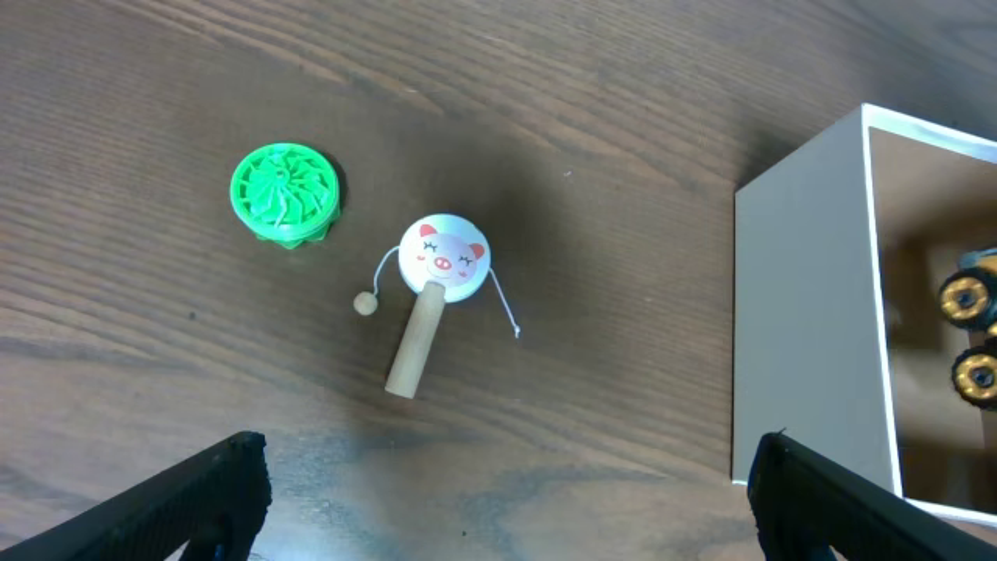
To reach the green round toy, what x, y, z offset in cm should be added to the fingertip position? Axes are the camera's: x right, y down, z forward. (-10.7, -8.3, 15.6)
hey, could you tell me where the pig-faced rattle drum is compared to the gripper's fingertips? i'd like x, y, z in cm, with the camera's axes being x right, y down, z forward. (-3.0, -5.0, 18.0)
